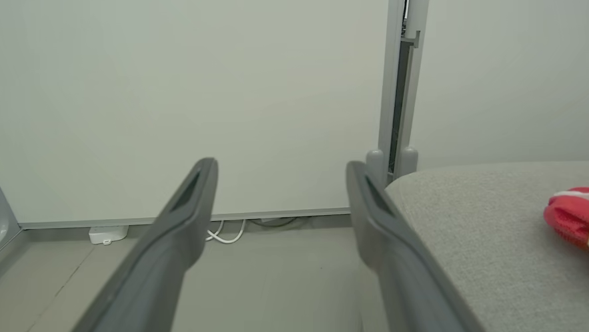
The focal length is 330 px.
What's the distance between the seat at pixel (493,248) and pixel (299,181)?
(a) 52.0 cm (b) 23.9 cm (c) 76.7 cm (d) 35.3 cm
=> (a)
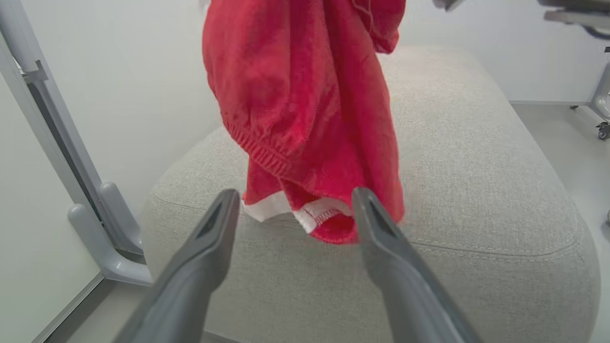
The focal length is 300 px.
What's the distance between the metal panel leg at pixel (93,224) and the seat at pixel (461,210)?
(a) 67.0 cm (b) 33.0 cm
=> (a)
